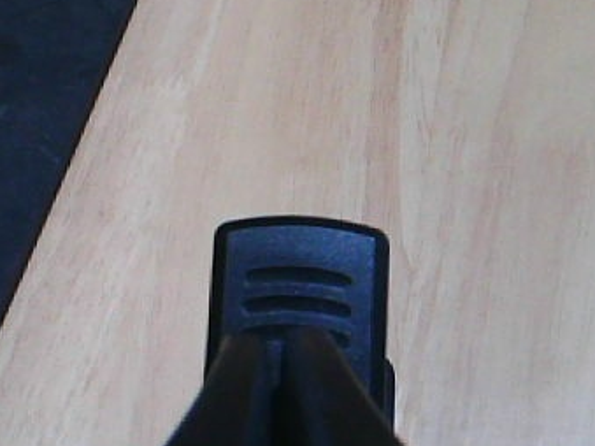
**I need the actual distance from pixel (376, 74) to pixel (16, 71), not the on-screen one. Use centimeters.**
12.1 cm

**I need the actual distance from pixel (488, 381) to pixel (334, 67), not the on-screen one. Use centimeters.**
11.7 cm

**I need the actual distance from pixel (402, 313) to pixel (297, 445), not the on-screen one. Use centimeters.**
16.1 cm

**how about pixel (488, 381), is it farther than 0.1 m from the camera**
yes

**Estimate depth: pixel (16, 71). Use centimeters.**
28.7 cm

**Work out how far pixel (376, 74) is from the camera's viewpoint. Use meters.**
0.289 m

